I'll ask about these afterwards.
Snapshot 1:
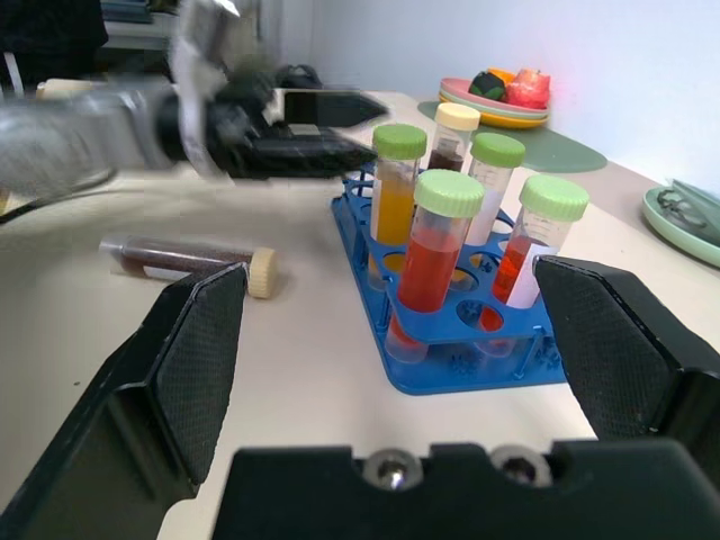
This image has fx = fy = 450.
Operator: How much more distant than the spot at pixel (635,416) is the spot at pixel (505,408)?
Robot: around 18.8 cm
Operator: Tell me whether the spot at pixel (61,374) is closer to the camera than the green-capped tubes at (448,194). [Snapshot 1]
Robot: no
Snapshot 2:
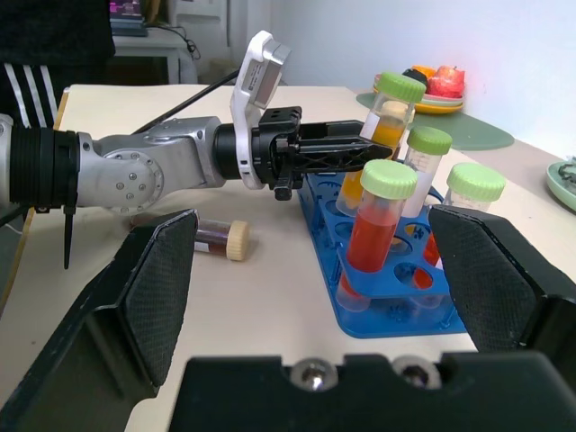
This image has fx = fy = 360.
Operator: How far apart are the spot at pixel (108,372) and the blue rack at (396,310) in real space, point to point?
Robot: around 23.4 cm
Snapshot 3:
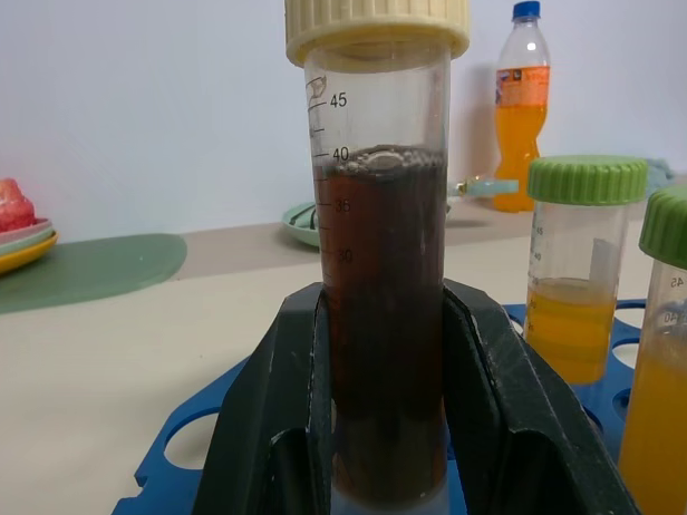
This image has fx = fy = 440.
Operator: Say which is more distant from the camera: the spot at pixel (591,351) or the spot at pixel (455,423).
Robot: the spot at pixel (591,351)
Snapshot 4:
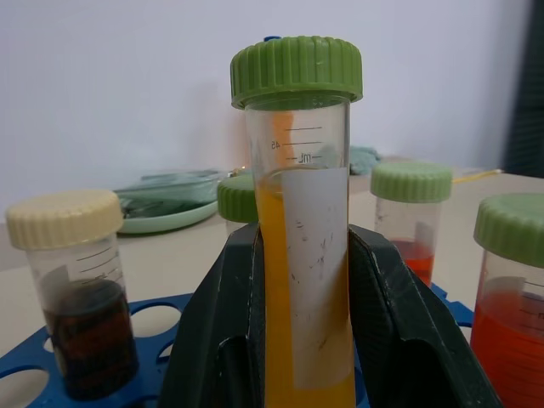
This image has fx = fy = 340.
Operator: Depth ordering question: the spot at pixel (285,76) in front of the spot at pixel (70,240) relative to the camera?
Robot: yes
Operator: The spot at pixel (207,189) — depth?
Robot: around 43.1 cm
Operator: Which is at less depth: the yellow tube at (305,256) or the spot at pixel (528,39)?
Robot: the yellow tube at (305,256)
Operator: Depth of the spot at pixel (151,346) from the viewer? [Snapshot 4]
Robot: around 14.8 cm
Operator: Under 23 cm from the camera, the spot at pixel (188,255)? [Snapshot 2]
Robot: yes
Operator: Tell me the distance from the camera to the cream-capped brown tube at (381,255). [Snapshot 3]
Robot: around 7.6 cm
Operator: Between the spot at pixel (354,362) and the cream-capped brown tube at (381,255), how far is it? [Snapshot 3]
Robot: around 2.2 cm
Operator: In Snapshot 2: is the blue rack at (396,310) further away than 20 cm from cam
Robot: yes
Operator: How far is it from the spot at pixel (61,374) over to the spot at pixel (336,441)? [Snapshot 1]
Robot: around 15.0 cm
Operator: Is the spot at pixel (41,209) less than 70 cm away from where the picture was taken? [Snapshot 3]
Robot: yes
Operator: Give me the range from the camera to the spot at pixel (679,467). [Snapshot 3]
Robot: around 9.5 cm
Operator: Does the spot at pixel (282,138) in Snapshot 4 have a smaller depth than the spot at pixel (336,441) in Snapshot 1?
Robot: yes
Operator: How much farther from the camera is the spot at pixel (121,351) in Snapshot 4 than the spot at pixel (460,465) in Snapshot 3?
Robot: 5.0 cm
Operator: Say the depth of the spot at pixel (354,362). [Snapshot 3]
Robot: around 8.3 cm
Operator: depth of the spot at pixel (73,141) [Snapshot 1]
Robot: around 26.7 cm
